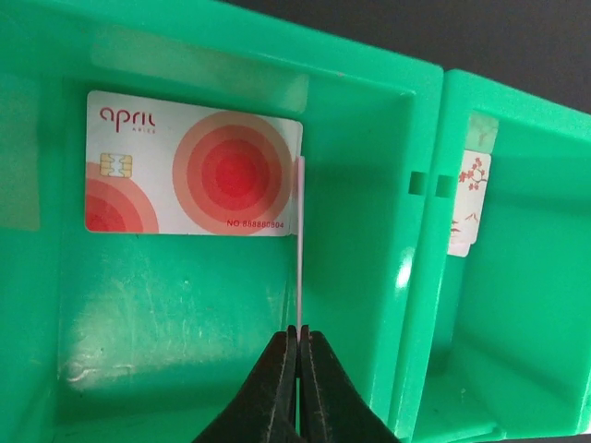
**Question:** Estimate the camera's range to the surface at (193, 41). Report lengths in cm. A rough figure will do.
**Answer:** About 8 centimetres

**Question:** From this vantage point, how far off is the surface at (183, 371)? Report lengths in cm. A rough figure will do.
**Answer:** About 17 centimetres

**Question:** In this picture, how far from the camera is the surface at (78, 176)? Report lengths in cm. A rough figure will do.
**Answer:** About 14 centimetres

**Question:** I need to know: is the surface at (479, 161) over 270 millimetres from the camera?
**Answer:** No

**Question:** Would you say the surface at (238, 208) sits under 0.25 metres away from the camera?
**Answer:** Yes

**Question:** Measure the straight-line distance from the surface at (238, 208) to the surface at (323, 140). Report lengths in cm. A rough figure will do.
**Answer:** About 5 centimetres

